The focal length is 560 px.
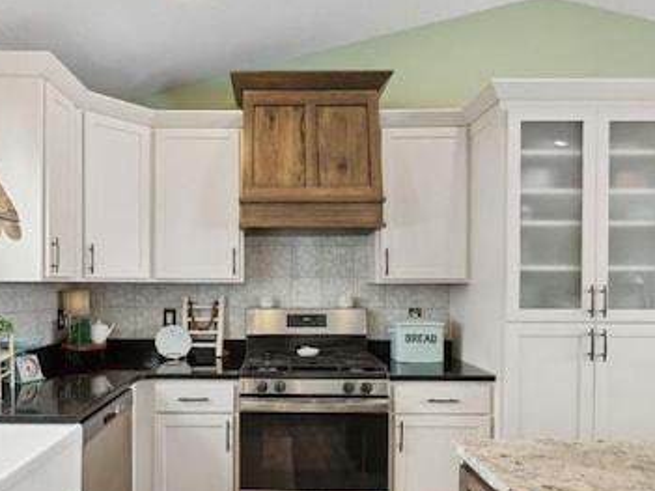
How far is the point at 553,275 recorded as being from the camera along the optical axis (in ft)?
9.66

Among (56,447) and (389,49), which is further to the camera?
(389,49)

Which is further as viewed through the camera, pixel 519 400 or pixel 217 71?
pixel 217 71

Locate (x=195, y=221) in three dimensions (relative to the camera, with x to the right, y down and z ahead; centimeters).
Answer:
(-78, -14, 318)

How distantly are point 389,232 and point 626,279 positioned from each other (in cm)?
121

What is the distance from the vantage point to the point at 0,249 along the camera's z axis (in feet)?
7.86

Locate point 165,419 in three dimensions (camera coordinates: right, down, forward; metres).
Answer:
(-0.86, 0.91, 2.79)

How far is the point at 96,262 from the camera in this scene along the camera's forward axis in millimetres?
2856

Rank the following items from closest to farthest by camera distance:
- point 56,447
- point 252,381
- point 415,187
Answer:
point 56,447 < point 252,381 < point 415,187

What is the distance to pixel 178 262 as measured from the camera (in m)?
3.14

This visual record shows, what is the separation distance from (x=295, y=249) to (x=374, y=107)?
986 millimetres

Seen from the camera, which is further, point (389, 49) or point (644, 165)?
point (389, 49)

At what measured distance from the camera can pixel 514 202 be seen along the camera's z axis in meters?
2.90

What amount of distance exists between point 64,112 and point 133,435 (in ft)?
5.43

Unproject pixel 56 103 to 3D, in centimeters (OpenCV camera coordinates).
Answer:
(-129, -67, 258)

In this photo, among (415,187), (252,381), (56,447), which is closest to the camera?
(56,447)

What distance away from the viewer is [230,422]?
2809 mm

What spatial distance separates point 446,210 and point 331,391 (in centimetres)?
125

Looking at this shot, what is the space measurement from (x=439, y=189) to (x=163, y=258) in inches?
64.5

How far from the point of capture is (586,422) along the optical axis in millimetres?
2853

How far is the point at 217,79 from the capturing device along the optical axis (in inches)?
141

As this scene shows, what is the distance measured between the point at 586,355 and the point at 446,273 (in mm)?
824

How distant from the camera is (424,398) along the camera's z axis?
9.57ft
